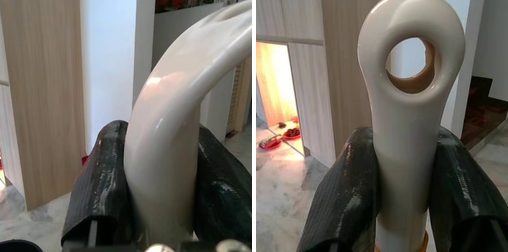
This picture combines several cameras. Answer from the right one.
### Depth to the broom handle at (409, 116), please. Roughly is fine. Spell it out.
Six centimetres

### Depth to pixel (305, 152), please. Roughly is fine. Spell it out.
One hundred fifty-one centimetres

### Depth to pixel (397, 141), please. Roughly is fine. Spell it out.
Seven centimetres

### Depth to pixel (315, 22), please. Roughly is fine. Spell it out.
One hundred one centimetres

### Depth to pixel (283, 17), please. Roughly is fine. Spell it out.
One hundred twenty centimetres

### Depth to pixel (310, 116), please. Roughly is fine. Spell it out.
One hundred thirty-one centimetres

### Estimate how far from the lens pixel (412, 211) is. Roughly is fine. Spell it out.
Eight centimetres

